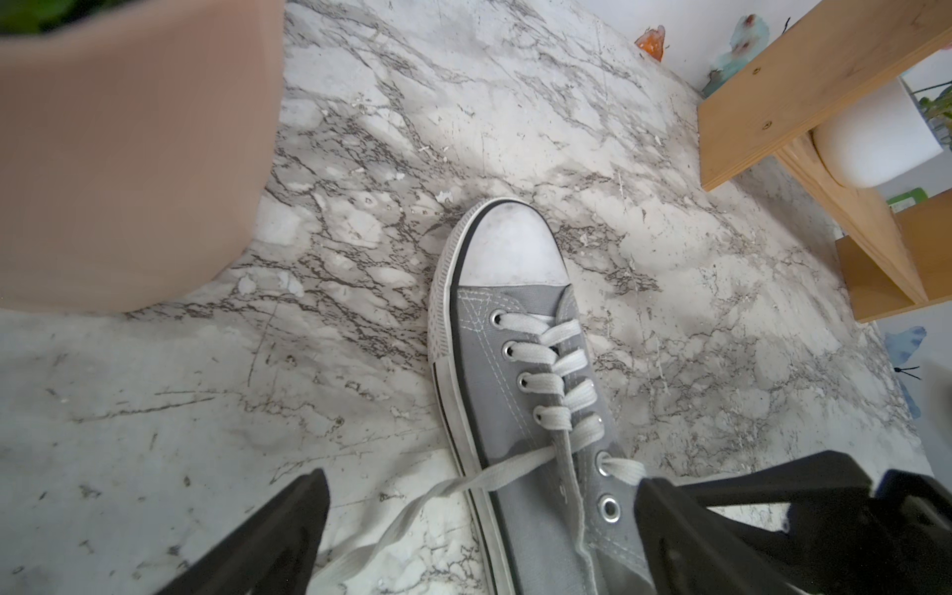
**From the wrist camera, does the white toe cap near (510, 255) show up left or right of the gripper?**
right

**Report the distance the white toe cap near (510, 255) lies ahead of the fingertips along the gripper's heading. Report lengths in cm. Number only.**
9.2

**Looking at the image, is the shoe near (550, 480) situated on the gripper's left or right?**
right

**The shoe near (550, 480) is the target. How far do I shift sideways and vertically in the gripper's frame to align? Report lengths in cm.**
right by 2.8, then down by 3.0

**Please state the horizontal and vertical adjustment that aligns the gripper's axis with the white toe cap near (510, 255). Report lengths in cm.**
right by 1.5, then up by 3.5

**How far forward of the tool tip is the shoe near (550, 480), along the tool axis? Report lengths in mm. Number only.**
26

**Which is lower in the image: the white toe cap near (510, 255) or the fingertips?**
the fingertips

